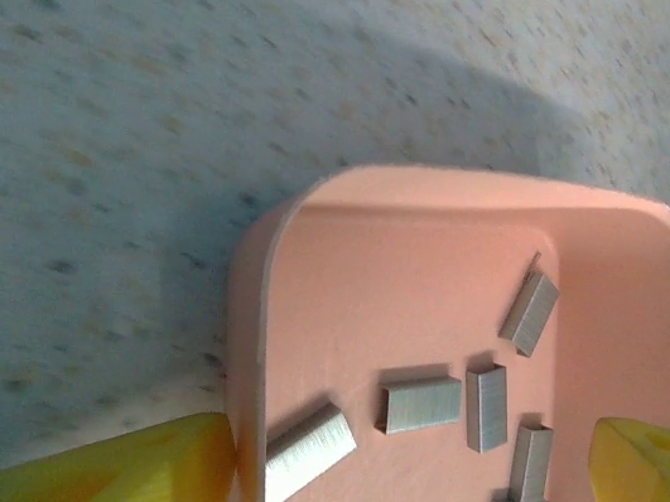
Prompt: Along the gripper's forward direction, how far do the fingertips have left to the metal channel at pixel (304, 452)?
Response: 1.8 cm

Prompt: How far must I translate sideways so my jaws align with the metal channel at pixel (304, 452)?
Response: left: 2.6 cm

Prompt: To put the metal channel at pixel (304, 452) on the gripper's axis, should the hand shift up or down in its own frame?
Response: down

